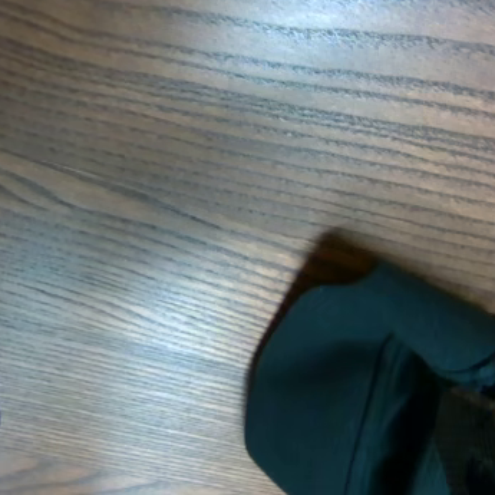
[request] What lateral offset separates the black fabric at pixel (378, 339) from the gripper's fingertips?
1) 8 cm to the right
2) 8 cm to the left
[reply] 1) 8 cm to the right
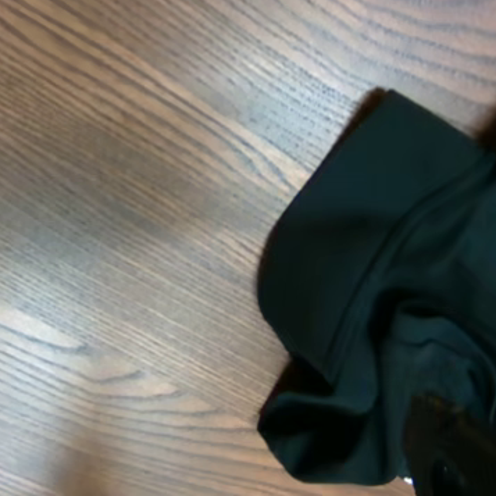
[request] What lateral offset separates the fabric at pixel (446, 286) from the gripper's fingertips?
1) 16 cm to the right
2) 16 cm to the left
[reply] 1) 16 cm to the right
